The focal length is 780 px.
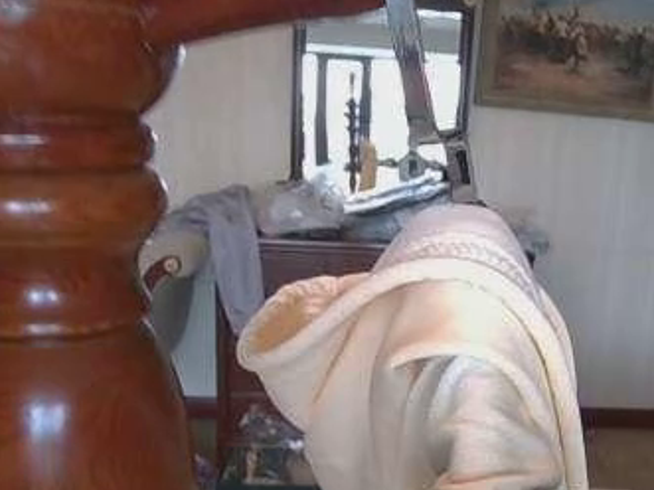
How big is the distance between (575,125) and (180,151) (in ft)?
5.357

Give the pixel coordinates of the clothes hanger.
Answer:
(411,40)

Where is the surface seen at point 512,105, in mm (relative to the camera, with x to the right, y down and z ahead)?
(775, -578, 3244)

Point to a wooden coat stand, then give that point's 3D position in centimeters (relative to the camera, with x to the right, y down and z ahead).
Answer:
(62, 344), at (-8.6, 3.4, 27.0)

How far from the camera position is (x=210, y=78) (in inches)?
128.59

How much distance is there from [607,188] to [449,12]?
986 mm

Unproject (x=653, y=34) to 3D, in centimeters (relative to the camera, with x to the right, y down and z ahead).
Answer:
(134.5, -87.4, 316.5)

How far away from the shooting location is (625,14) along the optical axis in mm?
3161

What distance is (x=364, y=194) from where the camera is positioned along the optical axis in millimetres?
3079

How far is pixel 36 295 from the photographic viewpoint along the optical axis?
0.263m

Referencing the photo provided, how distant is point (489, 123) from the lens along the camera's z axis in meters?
3.262

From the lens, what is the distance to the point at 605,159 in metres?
3.259

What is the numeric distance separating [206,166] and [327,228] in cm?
65.7

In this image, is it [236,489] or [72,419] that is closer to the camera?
[72,419]

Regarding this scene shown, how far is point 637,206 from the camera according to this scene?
3.283m

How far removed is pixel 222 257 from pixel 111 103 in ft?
8.544

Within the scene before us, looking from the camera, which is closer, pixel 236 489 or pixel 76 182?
pixel 76 182

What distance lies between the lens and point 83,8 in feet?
0.814

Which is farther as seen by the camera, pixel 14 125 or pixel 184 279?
pixel 184 279
